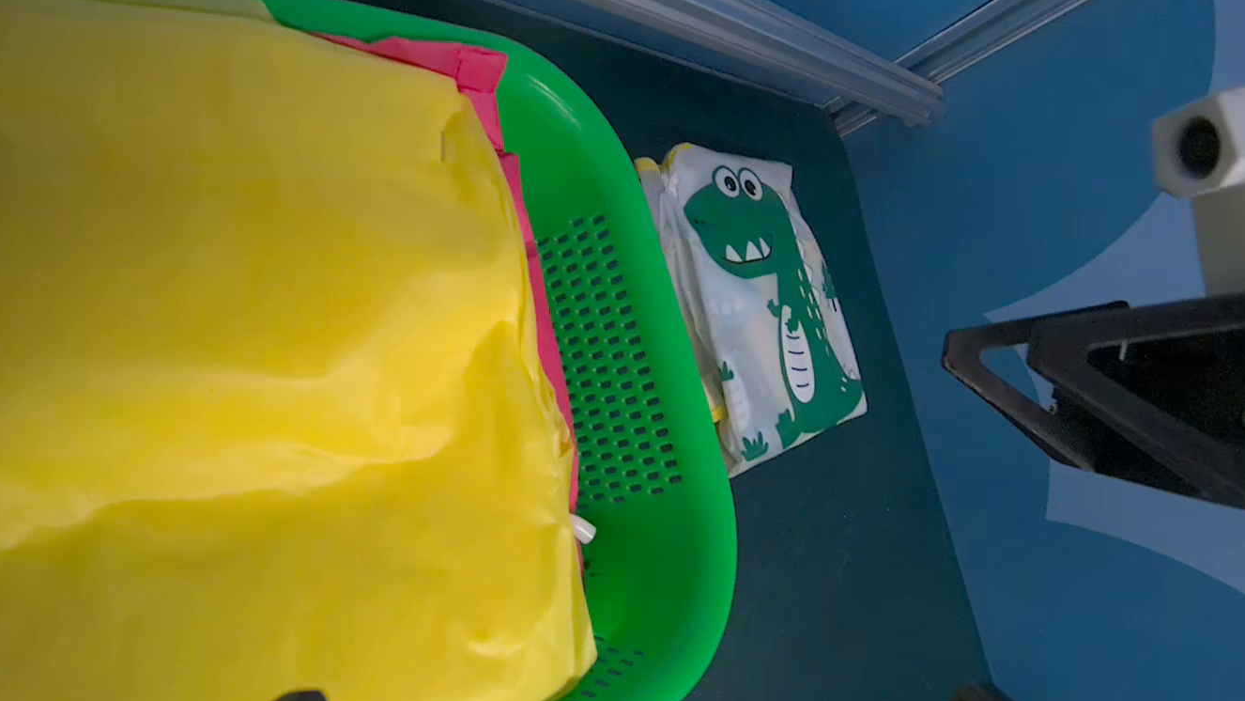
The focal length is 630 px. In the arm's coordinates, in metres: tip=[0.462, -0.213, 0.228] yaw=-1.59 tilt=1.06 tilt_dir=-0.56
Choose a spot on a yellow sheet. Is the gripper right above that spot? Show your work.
Yellow sheet: pixel (146, 297)
Going straight down, the gripper lands at: (344, 622)
Offset right in the image ≈ -0.066 m
Offset up in the image ≈ 0.075 m
Image right, in the arm's axes = (cos(yaw), sin(yaw)) = (cos(-1.59), sin(-1.59)) = (-0.019, -1.000)
Image up, in the arm's axes = (-sin(yaw), cos(yaw)) = (1.000, -0.019)
Move = offset right * image right + offset up * image up = -0.066 * (-0.019, -1.000) + 0.075 * (1.000, -0.019) = (0.076, 0.065) m
New position = tip + move = (0.462, -0.213) + (0.076, 0.065) = (0.538, -0.148) m
Distance to move = sqrt(0.076^2 + 0.065^2) = 0.100 m
Lined up (within 0.02 m)? 0.100 >= 0.02, so no
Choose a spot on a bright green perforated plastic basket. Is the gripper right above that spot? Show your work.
Bright green perforated plastic basket: pixel (653, 469)
Going straight down, the gripper lands at: (344, 622)
Offset right in the image ≈ 0.135 m
Offset up in the image ≈ 0.056 m
Image right, in the arm's axes = (cos(yaw), sin(yaw)) = (cos(-1.59), sin(-1.59)) = (-0.019, -1.000)
Image up, in the arm's axes = (-sin(yaw), cos(yaw)) = (1.000, -0.019)
Move = offset right * image right + offset up * image up = 0.135 * (-0.019, -1.000) + 0.056 * (1.000, -0.019) = (0.053, -0.136) m
New position = tip + move = (0.462, -0.213) + (0.053, -0.136) = (0.515, -0.349) m
Distance to move = sqrt(0.053^2 + (-0.136)^2) = 0.146 m
Lined up (within 0.02 m)? 0.146 >= 0.02, so no
